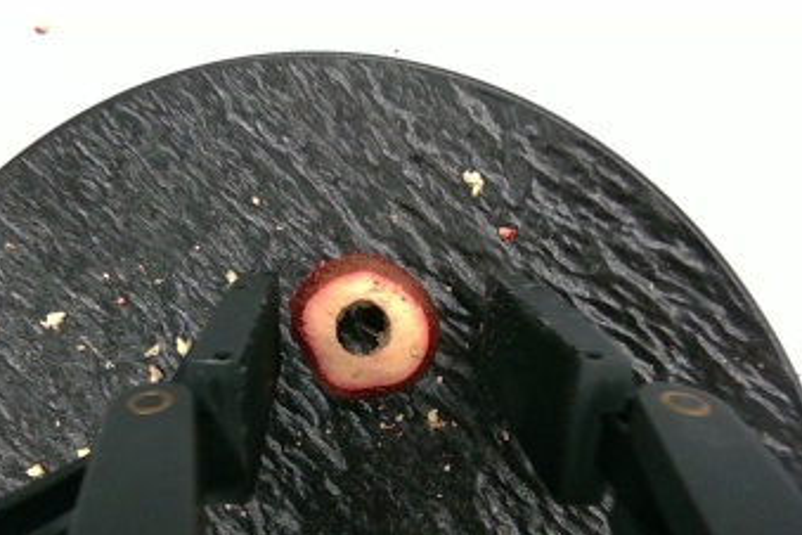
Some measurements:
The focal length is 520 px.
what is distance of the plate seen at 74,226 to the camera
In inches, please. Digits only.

4.8

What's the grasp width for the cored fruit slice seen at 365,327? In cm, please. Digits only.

2.7

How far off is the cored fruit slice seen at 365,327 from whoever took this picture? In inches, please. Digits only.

4.1

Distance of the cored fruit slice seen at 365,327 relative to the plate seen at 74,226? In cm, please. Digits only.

7.4

